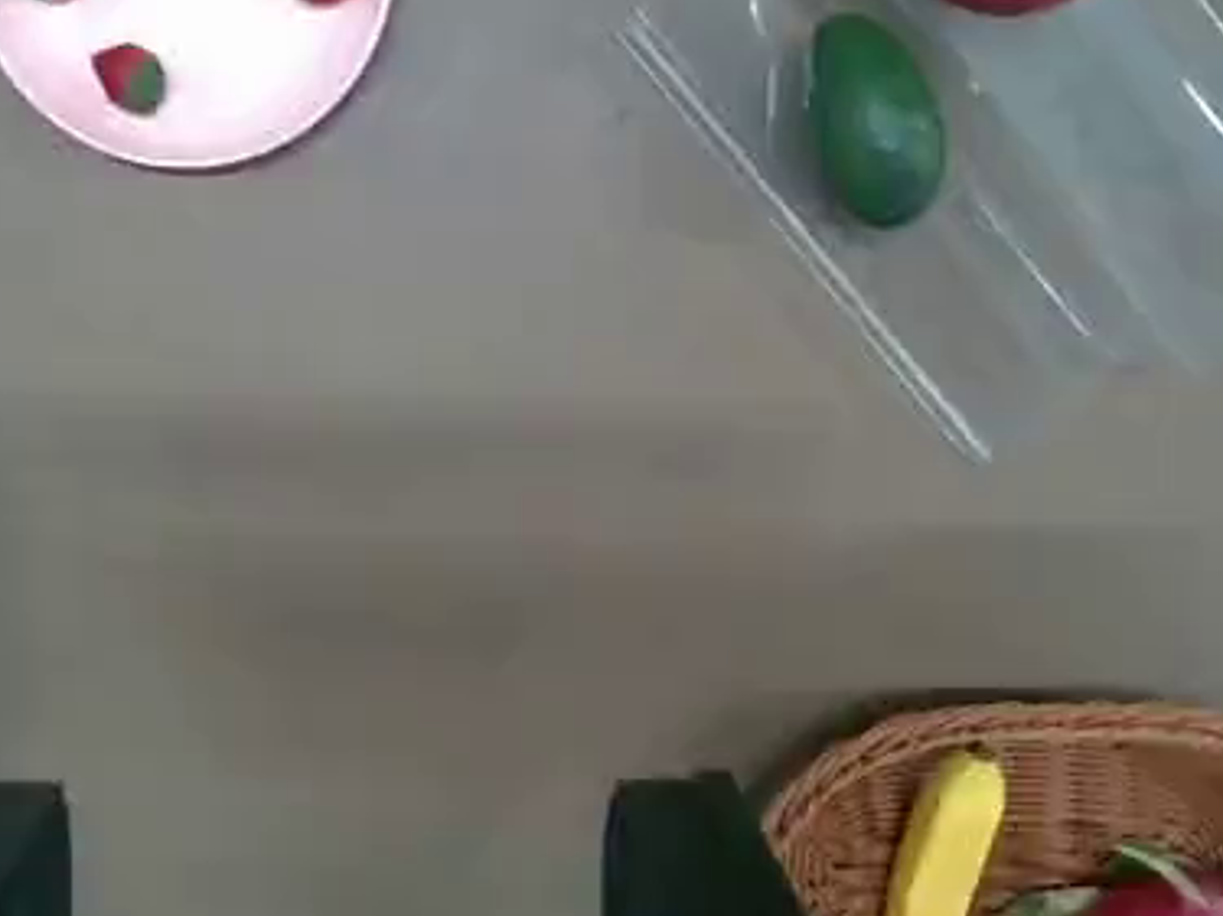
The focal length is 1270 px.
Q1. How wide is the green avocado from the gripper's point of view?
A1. 0.054 metres

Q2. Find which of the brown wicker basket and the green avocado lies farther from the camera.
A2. the brown wicker basket

